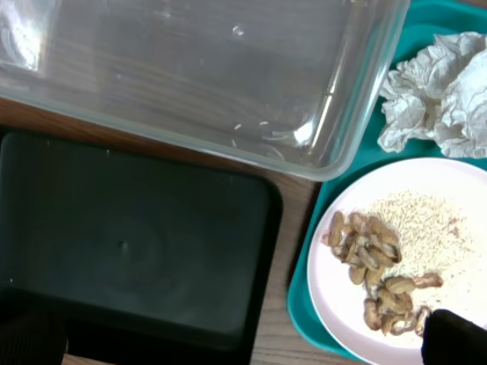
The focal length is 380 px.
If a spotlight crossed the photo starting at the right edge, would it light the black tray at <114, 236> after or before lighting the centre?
after
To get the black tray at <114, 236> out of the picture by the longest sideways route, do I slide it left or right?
right
